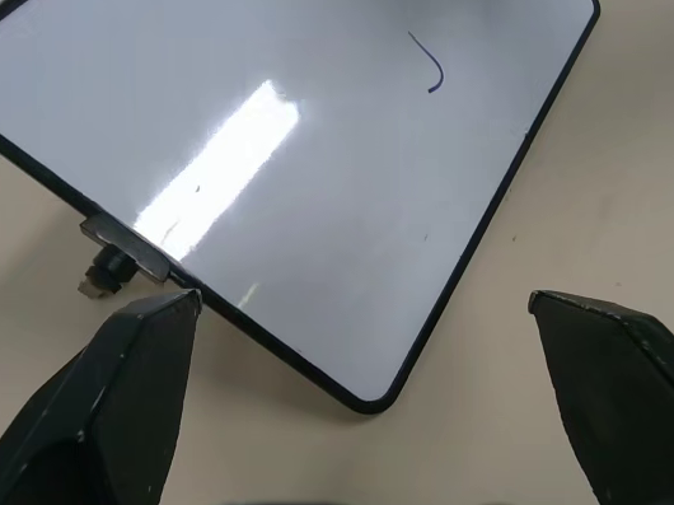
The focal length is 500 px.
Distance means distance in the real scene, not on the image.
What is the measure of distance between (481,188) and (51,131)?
0.146m

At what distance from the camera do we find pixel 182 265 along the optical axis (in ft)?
0.474

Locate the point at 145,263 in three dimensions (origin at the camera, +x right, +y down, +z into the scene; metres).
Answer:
(-0.053, 0.003, 0.138)

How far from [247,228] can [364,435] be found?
0.081 metres

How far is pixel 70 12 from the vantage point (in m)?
0.145

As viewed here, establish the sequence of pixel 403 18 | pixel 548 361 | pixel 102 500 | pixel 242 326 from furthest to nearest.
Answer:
1. pixel 403 18
2. pixel 242 326
3. pixel 548 361
4. pixel 102 500

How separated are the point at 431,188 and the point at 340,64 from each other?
0.055m

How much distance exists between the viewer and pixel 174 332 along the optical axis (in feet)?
0.287

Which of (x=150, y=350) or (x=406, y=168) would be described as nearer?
(x=150, y=350)

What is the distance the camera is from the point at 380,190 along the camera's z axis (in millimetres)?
176

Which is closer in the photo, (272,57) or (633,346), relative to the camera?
(633,346)

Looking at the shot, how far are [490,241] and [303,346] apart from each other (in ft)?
0.320

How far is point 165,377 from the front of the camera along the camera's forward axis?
8.0 centimetres

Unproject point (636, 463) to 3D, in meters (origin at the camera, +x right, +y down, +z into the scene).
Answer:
(0.042, 0.030, 0.070)

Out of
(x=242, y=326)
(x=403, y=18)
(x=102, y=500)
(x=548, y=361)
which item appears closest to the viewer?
(x=102, y=500)

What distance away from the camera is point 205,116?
0.513ft

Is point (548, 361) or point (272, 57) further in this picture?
point (272, 57)

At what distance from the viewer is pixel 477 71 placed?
0.206 metres

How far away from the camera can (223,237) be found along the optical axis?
15.1cm

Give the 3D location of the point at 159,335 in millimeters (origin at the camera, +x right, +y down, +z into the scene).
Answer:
(-28, 13, 78)

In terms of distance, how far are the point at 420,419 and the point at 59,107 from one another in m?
0.148

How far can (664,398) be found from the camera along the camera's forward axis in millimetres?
65

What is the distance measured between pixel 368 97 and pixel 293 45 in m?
0.032
